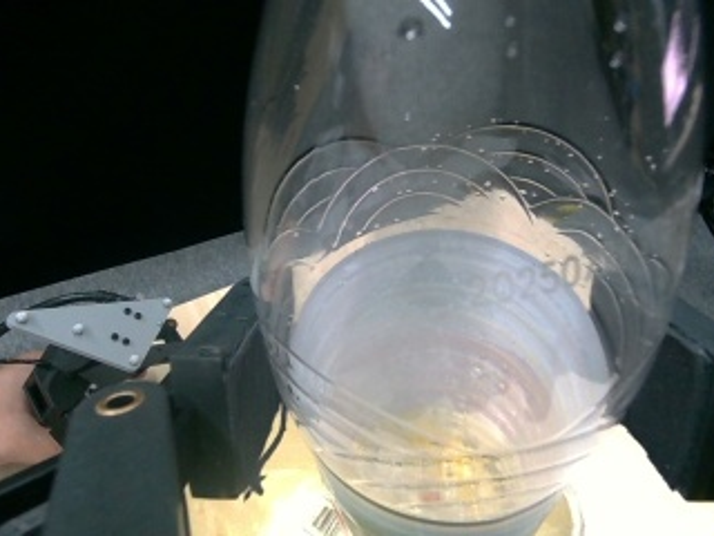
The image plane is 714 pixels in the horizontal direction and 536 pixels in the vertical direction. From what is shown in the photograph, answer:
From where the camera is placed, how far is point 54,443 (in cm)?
34.4

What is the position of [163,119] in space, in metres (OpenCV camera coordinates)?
(-0.425, -0.330, 1.115)

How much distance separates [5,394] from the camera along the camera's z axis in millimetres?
336

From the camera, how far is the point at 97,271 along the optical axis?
1316mm

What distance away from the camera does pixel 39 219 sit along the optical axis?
3.841 ft

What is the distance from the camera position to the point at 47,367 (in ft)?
1.05

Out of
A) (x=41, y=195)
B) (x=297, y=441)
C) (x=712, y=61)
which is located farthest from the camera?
(x=712, y=61)

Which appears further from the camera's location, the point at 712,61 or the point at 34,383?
the point at 712,61

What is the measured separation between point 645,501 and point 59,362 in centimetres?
41.3

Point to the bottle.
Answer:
[462,278]

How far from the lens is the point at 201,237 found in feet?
4.45

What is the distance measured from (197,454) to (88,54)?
3.736 ft

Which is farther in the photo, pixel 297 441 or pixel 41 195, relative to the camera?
pixel 41 195

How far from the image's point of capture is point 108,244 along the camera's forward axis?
1271mm

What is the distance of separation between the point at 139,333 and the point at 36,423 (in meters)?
0.10

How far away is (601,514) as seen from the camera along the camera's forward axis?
1.094 feet

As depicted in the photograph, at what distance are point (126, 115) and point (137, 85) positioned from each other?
69mm

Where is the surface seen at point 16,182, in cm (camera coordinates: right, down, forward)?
(-72.7, -18.5, 110.3)
